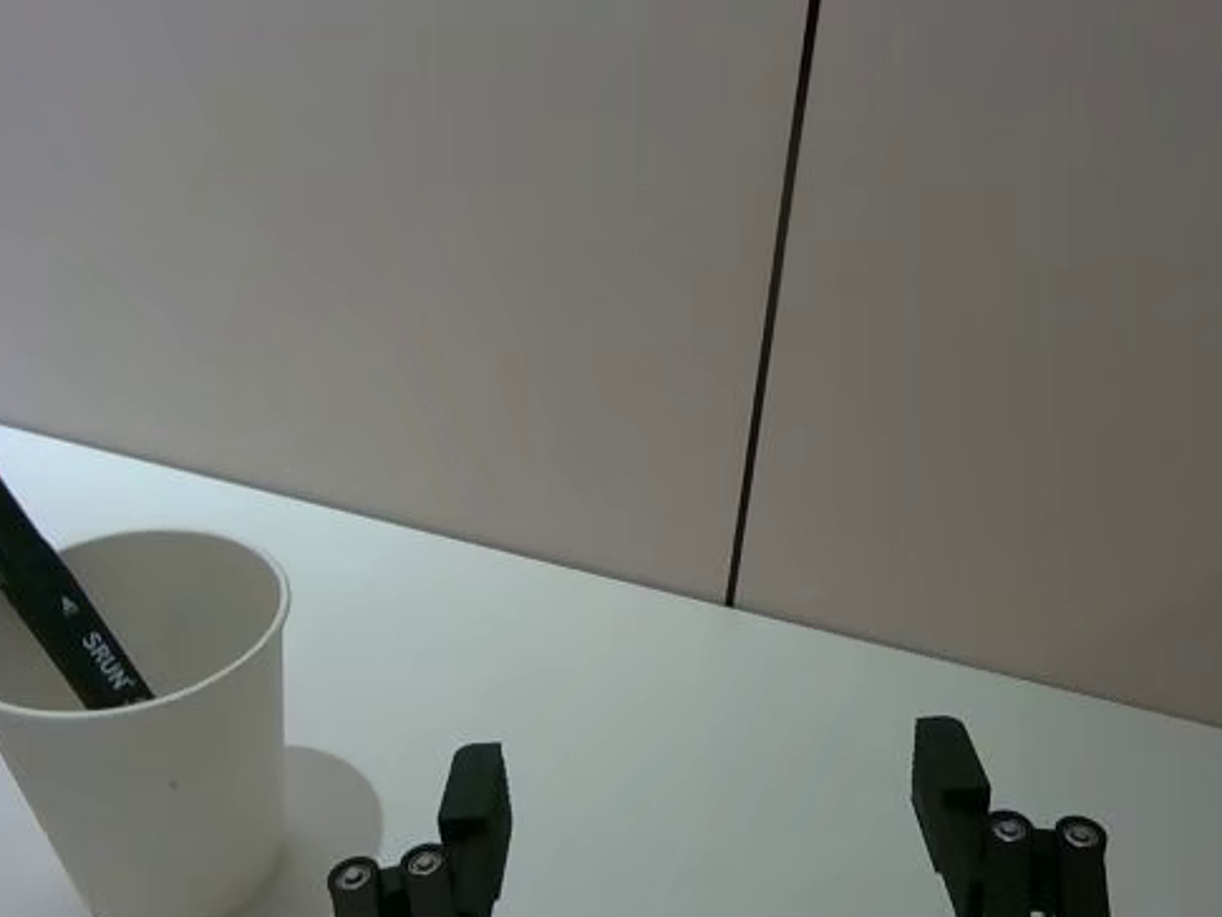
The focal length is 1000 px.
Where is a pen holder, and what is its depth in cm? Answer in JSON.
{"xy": [157, 797], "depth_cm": 27.5}
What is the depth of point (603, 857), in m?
0.376
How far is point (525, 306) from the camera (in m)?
0.456
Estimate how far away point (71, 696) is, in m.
0.306
